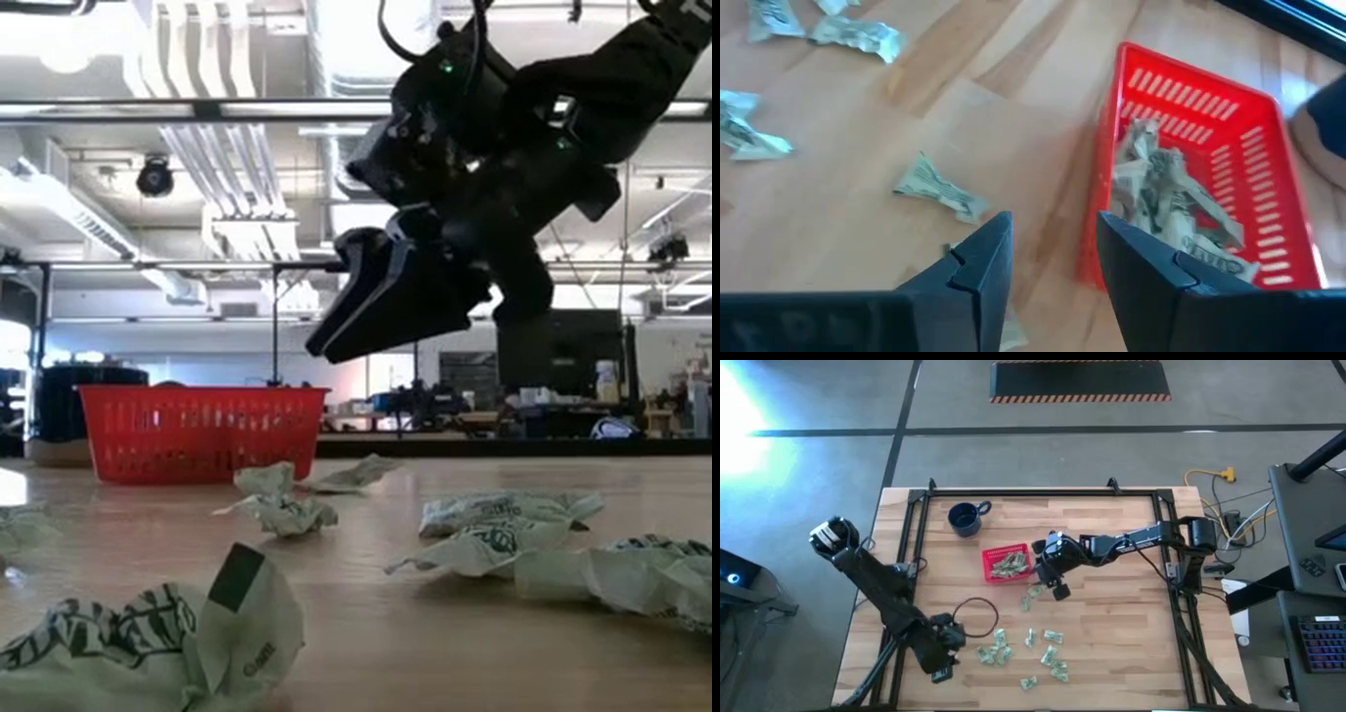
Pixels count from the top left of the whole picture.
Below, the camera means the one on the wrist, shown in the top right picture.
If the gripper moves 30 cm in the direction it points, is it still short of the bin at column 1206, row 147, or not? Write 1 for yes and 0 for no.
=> 0
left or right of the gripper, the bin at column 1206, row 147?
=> right
